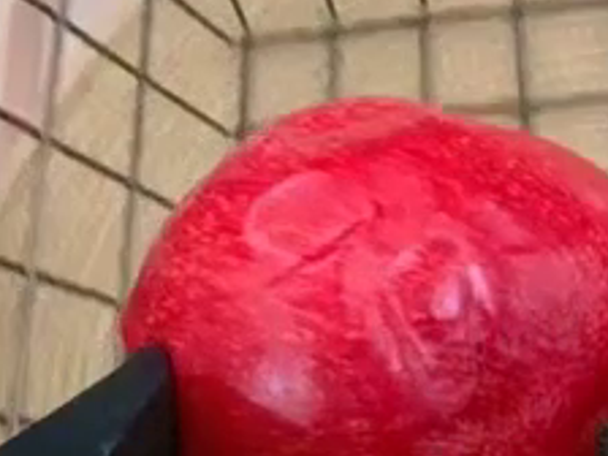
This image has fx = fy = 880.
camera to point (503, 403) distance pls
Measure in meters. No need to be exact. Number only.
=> 0.09
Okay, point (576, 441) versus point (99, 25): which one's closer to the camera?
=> point (576, 441)
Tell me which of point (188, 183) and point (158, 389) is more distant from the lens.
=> point (188, 183)
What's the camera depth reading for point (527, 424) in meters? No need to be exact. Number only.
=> 0.09
